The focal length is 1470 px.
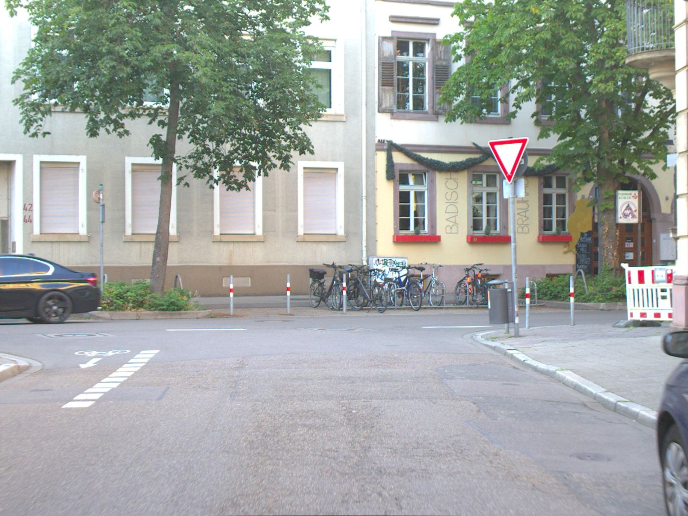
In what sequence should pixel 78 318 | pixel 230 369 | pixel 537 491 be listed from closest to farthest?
pixel 537 491 → pixel 230 369 → pixel 78 318

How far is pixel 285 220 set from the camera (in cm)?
4166

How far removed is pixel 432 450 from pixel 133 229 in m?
29.6

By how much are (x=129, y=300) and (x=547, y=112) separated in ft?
56.0

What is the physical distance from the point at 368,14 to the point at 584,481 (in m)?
34.0

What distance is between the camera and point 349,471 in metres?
9.92

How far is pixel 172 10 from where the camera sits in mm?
34694

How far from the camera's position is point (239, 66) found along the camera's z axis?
108ft

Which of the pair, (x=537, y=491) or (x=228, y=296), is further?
(x=228, y=296)

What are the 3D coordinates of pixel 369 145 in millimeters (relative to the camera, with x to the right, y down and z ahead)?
(726, -3238, 42642)

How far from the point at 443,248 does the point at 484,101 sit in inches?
214

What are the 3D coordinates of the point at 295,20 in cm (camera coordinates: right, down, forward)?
(-113, -543, 3386)

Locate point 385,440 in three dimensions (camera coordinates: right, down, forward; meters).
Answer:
(0.33, 1.43, 11.63)

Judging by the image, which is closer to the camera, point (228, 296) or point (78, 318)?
point (78, 318)

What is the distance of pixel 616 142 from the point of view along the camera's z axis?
1522 inches

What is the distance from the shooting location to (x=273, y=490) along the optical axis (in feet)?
29.7

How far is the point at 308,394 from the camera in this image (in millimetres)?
15152

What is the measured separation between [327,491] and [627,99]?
30.0 meters

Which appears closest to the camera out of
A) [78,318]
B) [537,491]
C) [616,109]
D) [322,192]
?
[537,491]

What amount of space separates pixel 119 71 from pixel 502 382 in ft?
55.2

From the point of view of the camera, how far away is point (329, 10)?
34.8 metres

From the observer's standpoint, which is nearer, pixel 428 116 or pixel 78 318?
pixel 78 318

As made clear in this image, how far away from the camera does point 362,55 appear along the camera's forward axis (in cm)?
4259
